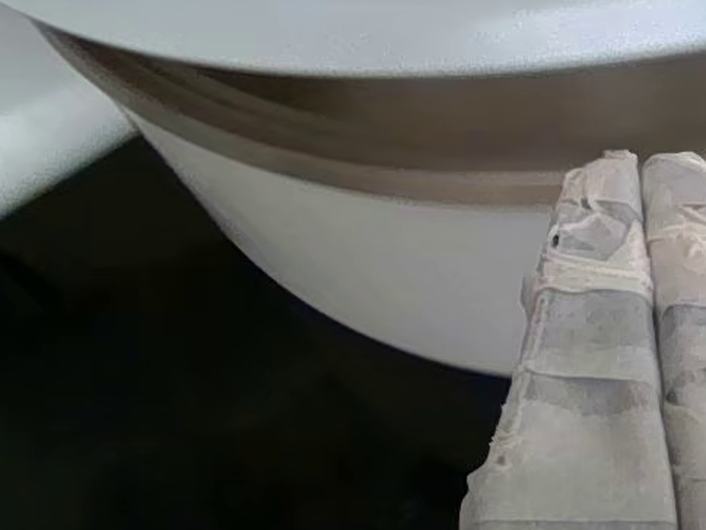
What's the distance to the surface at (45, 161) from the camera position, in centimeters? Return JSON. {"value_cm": 27.4}
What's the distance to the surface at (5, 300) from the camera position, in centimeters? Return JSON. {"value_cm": 32.9}
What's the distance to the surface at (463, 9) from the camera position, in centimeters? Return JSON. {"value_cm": 13.8}
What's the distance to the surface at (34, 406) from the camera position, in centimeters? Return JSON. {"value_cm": 30.5}
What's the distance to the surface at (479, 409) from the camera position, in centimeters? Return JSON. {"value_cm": 26.5}
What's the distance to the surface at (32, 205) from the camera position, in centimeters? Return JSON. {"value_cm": 34.5}
